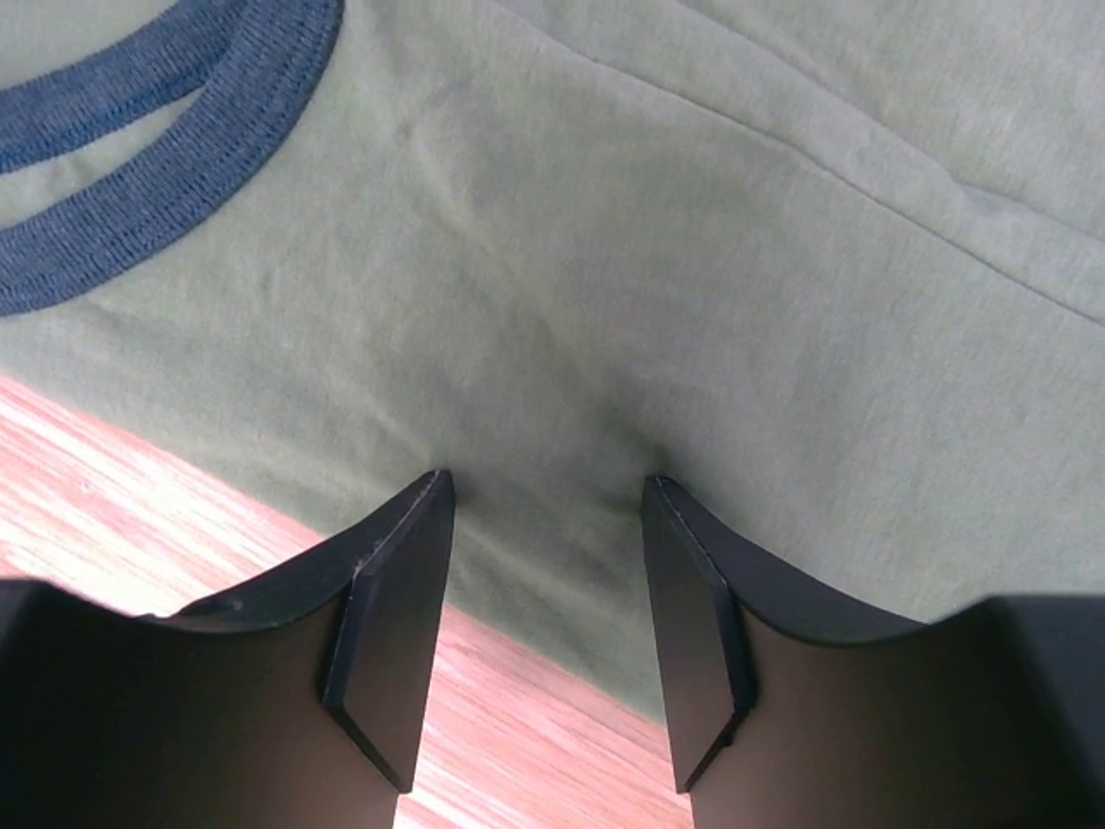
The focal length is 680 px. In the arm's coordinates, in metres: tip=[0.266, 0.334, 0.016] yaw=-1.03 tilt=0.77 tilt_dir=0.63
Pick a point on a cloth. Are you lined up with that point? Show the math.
Cloth: at (765, 251)
Where the gripper would land, going straight down: (544, 491)
Error right in the picture ≈ 0.046 m
Error up in the picture ≈ 0.054 m
Picture right, in the arm's axes = (cos(yaw), sin(yaw)) = (cos(-1.03), sin(-1.03)) = (0.515, -0.857)
Picture up, in the arm's axes = (-sin(yaw), cos(yaw)) = (0.857, 0.515)
Move = error right · picture right + error up · picture up = 0.046 · (0.515, -0.857) + 0.054 · (0.857, 0.515) = (0.070, -0.012) m
New position = tip + move = (0.266, 0.334) + (0.070, -0.012) = (0.336, 0.322) m
Length of the move = √(0.070² + (-0.012)²) = 0.071 m
Lined up (within 0.02 m)? 0.071 ≥ 0.02, so no
